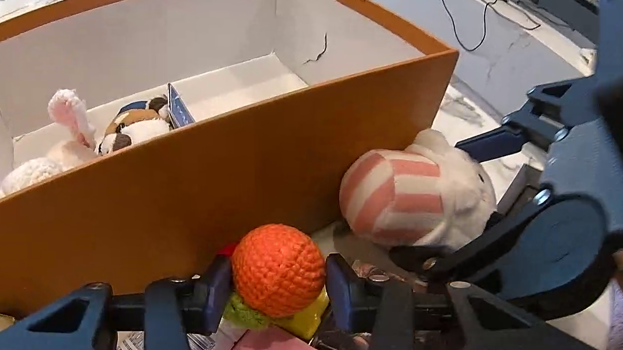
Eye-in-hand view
Between the orange crocheted ball toy and the small panda-like plush seen at (138,121), the greater distance from the camera belongs to the small panda-like plush.
The real width of the orange crocheted ball toy is roughly 4 centimetres.
